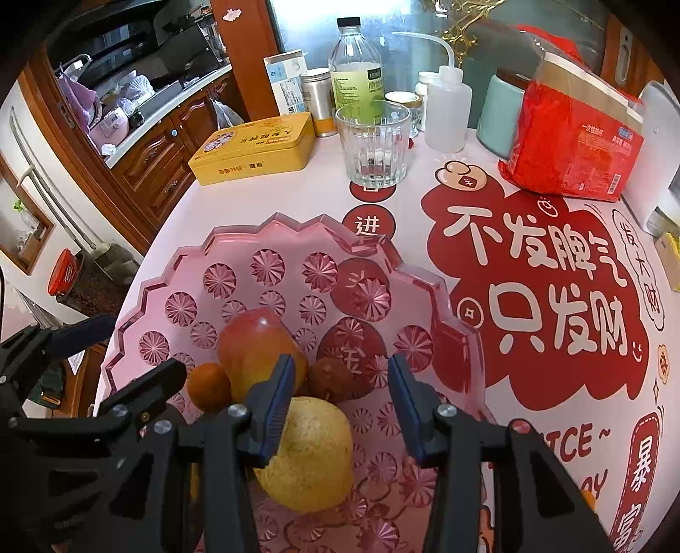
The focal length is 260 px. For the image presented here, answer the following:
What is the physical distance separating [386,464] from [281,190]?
0.31 meters

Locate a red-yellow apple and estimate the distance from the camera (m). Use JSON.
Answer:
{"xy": [255, 345], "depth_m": 0.144}

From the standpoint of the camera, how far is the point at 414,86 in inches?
12.21

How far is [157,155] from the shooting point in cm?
86.4

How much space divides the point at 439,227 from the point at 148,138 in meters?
1.28

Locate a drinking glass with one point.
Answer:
(374, 145)

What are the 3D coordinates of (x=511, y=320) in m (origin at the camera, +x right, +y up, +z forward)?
(0.151, -0.024, 0.193)

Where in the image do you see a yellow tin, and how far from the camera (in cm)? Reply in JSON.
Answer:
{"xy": [255, 149], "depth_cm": 29.5}

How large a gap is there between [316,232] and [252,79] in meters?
0.39

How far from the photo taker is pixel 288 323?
0.664 ft

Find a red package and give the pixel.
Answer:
(574,145)

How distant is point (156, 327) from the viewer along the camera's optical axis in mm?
178

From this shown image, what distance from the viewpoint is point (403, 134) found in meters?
0.23

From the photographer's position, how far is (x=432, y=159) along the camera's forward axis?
0.31 m

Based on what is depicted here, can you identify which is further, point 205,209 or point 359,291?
point 205,209

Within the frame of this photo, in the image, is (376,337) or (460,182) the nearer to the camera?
(376,337)

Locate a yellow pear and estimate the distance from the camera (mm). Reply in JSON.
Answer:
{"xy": [310, 455], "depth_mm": 108}

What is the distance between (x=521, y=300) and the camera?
0.20m

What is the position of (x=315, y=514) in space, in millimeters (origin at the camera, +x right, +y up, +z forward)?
(-19, -164, 140)

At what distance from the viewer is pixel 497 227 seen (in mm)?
242

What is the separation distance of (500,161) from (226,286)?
15.12 inches

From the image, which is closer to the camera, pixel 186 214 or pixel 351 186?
pixel 351 186

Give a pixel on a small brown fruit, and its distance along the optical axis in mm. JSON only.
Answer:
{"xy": [336, 379], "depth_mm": 158}
